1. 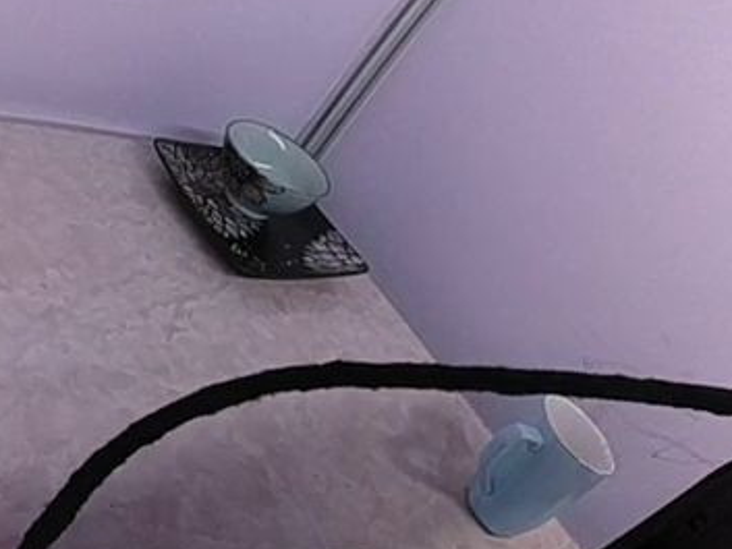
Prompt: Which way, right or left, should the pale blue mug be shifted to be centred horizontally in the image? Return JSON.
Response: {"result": "left"}

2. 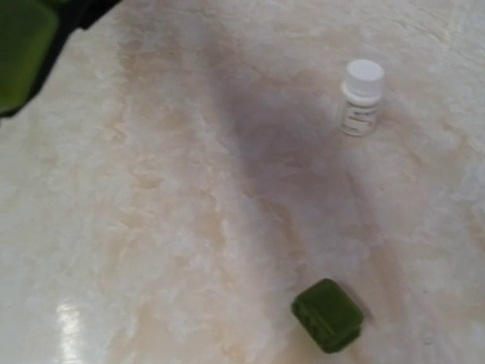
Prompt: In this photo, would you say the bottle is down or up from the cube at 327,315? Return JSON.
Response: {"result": "up"}

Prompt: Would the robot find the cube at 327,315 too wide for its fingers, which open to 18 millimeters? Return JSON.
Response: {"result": true}

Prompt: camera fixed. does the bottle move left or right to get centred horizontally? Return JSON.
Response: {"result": "left"}

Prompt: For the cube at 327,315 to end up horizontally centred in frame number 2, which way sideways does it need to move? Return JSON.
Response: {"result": "left"}

